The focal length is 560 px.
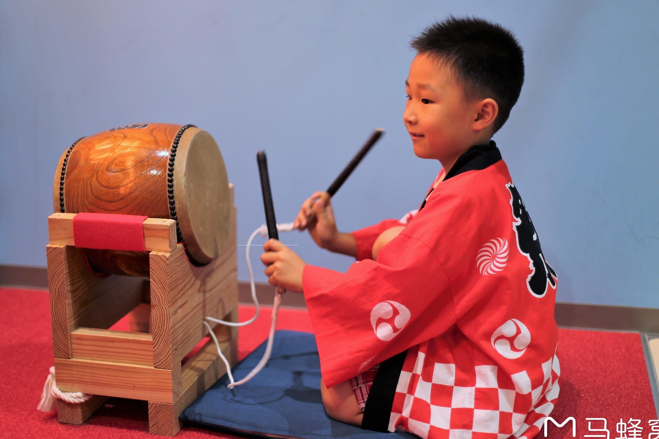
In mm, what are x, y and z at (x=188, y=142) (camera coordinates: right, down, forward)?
(-297, -162, 1174)

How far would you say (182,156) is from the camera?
1.14m

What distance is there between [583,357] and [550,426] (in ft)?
1.36

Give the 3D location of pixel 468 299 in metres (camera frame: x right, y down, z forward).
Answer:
(0.25, 0.14, 1.01)

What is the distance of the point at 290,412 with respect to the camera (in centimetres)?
118

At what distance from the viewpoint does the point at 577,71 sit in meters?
1.62

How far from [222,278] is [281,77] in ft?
2.36

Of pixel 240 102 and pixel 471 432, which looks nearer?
pixel 471 432

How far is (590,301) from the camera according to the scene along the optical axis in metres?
1.72

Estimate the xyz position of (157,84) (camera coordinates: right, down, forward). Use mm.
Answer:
(-571, -449, 1855)

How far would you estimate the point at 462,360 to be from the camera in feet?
3.46

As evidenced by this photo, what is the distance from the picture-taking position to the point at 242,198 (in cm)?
189

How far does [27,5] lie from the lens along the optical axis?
1858 mm

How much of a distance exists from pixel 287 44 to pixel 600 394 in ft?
4.29

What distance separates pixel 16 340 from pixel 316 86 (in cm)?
116

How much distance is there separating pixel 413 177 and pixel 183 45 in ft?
2.79

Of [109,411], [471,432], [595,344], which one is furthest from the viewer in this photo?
[595,344]

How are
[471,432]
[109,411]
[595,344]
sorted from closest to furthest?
[471,432] < [109,411] < [595,344]

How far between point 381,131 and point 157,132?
1.55ft

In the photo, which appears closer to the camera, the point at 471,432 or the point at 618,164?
the point at 471,432

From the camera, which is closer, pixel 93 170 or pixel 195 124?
pixel 93 170

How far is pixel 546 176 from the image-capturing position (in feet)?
5.55

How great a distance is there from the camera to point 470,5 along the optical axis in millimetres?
1647
